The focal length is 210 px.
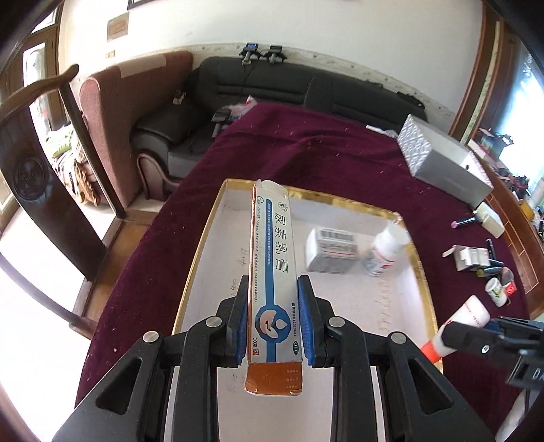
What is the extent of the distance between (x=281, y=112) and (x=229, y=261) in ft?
1.593

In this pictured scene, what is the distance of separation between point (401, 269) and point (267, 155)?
26.9 centimetres

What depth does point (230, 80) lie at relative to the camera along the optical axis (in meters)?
1.114

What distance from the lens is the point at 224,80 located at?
1116 millimetres

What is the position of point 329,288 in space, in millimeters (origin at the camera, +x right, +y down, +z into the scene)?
(57, 58, 199)

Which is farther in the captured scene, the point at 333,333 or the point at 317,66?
the point at 317,66

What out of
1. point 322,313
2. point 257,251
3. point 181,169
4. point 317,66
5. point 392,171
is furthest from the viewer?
point 317,66

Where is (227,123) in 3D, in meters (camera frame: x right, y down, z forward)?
(-0.267, -0.629, 1.096)

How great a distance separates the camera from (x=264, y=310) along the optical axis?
3.61 inches

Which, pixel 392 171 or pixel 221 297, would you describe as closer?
pixel 221 297

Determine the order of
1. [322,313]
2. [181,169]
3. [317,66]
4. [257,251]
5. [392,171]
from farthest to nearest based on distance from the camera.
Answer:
[317,66], [181,169], [392,171], [257,251], [322,313]

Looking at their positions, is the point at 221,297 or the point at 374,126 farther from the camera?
the point at 374,126

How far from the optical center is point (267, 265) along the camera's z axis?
107 millimetres

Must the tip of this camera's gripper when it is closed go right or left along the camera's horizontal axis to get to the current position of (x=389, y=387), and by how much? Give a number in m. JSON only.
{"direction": "right", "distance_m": 0.039}

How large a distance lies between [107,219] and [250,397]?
1.414m

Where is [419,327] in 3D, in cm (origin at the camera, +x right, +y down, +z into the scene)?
(14.9, 9.9, 15.8)

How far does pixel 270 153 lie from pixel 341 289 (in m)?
0.255

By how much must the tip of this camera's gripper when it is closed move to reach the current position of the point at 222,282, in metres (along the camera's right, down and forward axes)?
(-0.046, 0.012, 0.053)

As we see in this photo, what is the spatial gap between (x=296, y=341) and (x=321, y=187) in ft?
0.858

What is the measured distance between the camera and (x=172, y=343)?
0.065m

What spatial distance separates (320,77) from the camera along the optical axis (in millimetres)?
1092

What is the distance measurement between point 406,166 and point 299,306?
1.666 ft

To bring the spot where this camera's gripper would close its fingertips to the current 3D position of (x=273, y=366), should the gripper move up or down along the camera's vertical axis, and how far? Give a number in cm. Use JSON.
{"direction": "down", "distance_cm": 2.5}

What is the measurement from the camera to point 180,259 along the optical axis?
0.191 m

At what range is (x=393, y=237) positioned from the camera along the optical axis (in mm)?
181

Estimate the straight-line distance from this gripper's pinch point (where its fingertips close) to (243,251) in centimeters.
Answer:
8.5

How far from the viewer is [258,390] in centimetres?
7.1
